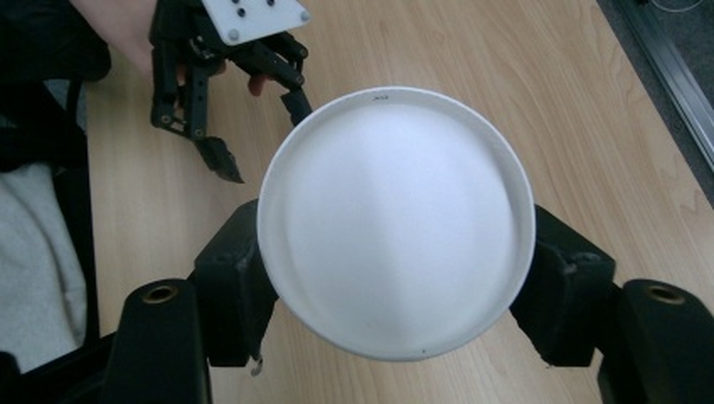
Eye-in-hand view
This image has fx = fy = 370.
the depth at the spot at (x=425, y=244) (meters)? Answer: Looks like 0.077 meters.
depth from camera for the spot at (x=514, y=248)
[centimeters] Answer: About 7.6 centimeters.
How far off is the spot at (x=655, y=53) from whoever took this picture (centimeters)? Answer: 40.3 centimeters.
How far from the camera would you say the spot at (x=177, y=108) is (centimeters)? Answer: Roughly 26.3 centimeters from the viewpoint.
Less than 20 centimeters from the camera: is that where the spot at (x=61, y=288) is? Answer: No.
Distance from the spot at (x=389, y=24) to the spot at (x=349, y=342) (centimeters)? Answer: I get 42.3 centimeters.
